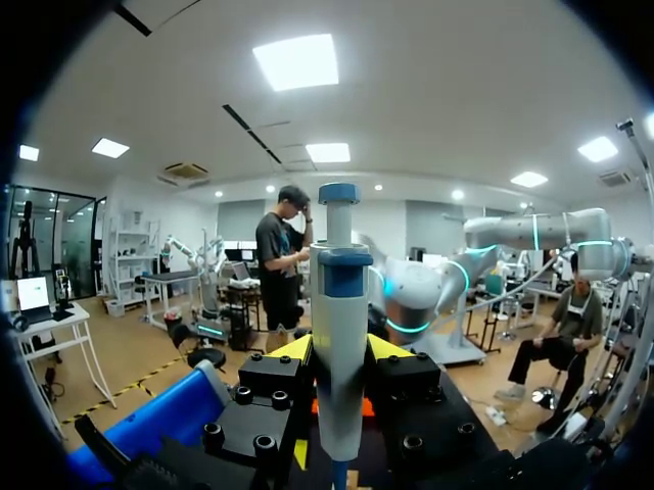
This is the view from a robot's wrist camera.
larger camera distance pixel (284, 142) or pixel (186, 232): Pixel (186, 232)
distance from camera to pixel (478, 105): 141 cm
pixel (390, 249) camera range: 529 cm
pixel (194, 374) depth from viewpoint: 20 cm
camera depth of pixel (217, 129): 199 cm
pixel (284, 142) to pixel (390, 249) dist: 365 cm
depth reading for pixel (378, 162): 333 cm
